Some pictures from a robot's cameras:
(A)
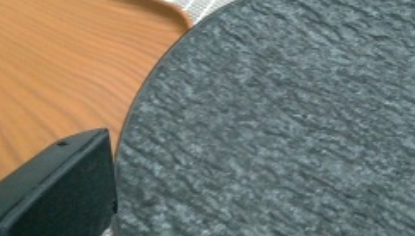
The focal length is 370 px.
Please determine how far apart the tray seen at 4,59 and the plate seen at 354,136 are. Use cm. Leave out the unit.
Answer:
21.2
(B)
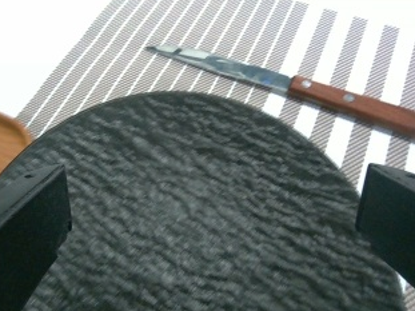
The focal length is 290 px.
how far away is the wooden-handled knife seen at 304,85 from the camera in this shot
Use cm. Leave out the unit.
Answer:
19.0
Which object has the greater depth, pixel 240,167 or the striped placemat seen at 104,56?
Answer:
striped placemat seen at 104,56
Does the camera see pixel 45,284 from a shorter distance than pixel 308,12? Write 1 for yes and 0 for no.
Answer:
1
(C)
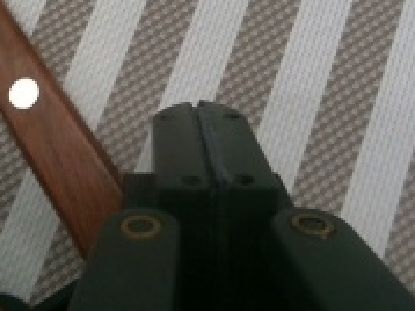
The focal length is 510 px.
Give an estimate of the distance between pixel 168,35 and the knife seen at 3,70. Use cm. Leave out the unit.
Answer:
3.8
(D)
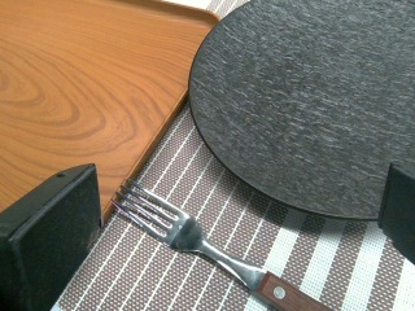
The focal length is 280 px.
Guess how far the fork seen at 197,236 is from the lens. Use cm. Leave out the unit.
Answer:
17.6
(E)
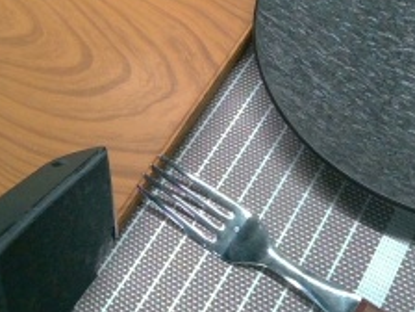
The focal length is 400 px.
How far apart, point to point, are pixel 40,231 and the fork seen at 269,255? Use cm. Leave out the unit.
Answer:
11.8
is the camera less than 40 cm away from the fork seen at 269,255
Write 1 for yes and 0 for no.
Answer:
1
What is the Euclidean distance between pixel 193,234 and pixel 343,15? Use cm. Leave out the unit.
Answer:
13.0
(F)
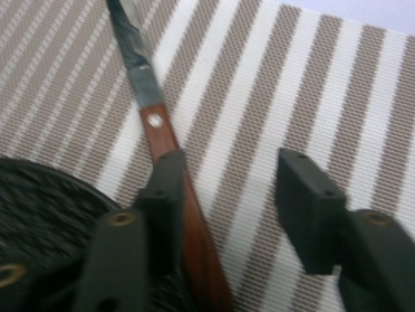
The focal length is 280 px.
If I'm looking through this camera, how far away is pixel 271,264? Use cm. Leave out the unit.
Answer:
12.3
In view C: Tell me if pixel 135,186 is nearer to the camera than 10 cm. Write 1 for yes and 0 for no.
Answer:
1
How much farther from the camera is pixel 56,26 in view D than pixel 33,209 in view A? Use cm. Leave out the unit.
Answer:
23.5
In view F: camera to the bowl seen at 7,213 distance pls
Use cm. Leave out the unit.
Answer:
11.8
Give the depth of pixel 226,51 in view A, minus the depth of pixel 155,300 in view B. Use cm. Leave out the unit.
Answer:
5.9
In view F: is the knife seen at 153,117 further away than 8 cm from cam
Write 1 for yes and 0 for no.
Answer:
1
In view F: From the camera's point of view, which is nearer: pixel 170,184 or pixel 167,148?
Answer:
pixel 170,184
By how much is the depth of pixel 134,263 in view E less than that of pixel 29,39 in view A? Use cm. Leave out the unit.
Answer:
6.0
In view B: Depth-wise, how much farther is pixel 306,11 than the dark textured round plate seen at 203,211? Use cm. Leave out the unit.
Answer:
8.2
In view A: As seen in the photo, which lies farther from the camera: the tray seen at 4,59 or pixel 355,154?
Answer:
tray seen at 4,59
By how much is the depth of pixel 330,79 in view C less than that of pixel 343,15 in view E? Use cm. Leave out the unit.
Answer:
7.6
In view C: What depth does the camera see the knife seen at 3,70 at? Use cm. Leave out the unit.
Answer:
10.5
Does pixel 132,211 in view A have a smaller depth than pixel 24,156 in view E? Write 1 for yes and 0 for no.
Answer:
1
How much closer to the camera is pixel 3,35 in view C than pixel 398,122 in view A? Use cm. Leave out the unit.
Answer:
5.6
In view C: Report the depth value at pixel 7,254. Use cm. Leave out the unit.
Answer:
10.6
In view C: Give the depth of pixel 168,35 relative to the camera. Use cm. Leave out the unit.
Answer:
11.5
